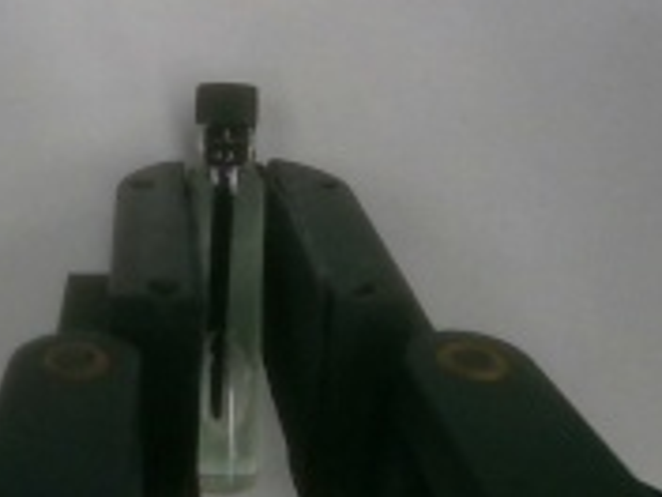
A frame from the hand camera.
Operator: Which one is more in the foreground, the surface at (483, 193) or the surface at (554, 468)? Answer in JSON.
Robot: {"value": "surface at (554, 468)"}
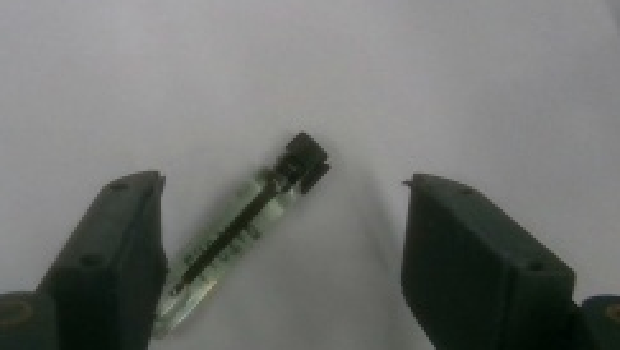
Operator: Which one is more in the foreground, the surface at (207, 118) or the surface at (121, 297)? Answer in JSON.
Robot: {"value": "surface at (121, 297)"}
